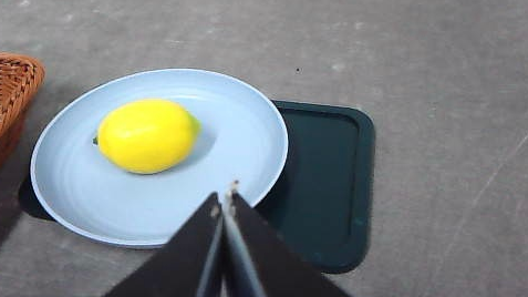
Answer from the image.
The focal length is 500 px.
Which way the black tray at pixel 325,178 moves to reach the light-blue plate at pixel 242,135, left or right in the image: left.
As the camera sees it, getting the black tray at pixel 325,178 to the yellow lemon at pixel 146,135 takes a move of 0.136 m left, 0.035 m up and 0.026 m back.
